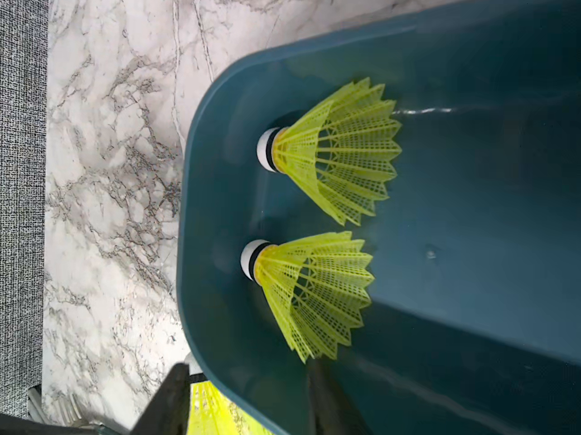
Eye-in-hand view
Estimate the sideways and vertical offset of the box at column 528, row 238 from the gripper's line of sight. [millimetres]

right by 121 mm; up by 19 mm

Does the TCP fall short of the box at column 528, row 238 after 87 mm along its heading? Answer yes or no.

no

